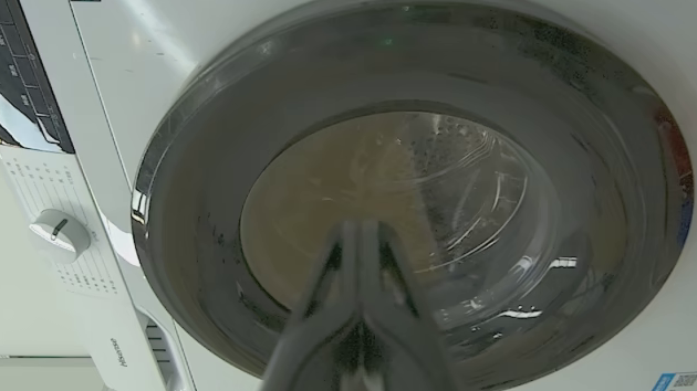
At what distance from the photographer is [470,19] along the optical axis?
0.35m

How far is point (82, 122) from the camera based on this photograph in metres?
0.46

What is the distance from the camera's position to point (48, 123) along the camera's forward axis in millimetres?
469

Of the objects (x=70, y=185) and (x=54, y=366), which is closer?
(x=70, y=185)

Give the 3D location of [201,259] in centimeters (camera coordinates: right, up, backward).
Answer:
(-14.0, -6.0, -51.8)

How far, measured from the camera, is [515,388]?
639 millimetres

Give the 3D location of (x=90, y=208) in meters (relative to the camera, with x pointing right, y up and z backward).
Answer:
(-0.249, -0.012, -0.527)

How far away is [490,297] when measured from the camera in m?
0.62

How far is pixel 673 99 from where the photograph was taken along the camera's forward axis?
44.0 centimetres

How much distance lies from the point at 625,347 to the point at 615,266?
194mm

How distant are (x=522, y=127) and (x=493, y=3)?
0.11m

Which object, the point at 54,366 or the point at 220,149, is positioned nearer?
the point at 220,149

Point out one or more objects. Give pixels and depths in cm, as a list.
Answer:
- door [203,179]: 45.1 cm

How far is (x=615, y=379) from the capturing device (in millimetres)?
681

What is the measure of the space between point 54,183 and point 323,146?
0.840 ft

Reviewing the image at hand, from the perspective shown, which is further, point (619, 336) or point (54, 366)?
point (54, 366)

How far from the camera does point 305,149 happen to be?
1.587 feet

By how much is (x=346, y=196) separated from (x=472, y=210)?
13.6 centimetres
